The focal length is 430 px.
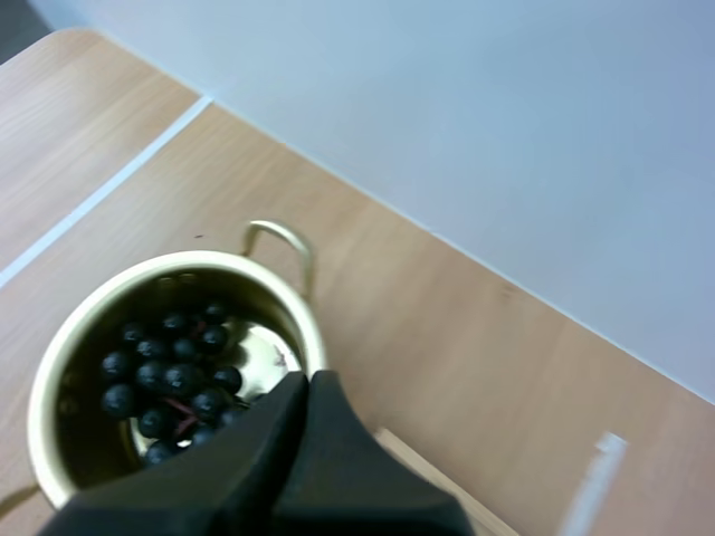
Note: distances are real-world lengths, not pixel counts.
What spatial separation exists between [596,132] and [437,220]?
0.155 metres

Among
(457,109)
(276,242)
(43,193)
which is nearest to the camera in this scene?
(457,109)

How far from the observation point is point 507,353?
1.035ft

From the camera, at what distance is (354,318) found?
1.087 ft

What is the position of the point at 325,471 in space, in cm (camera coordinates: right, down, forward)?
(-0.5, 2.9, 6.4)

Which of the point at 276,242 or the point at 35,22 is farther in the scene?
the point at 35,22

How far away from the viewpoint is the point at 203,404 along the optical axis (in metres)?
0.238

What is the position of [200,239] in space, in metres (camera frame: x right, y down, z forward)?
(-0.134, -0.028, 0.364)

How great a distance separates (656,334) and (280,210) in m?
0.293

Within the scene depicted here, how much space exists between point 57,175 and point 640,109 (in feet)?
1.482

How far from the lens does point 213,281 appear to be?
287 mm

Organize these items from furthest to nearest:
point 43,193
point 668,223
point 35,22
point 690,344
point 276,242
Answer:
point 35,22 > point 43,193 > point 276,242 > point 690,344 > point 668,223

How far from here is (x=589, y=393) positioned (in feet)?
0.988

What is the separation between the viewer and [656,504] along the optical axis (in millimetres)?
272

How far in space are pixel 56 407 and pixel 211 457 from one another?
0.237 metres

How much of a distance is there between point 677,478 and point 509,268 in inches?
6.77

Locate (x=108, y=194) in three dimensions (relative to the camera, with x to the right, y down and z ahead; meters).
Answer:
(-0.225, -0.070, 0.385)

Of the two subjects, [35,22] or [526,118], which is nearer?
[526,118]

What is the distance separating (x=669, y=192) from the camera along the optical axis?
19.4 cm

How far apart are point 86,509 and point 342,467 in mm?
34

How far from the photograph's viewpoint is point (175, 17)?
0.349 metres

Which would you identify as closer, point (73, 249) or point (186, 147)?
point (73, 249)

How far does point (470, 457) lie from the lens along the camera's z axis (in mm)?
287
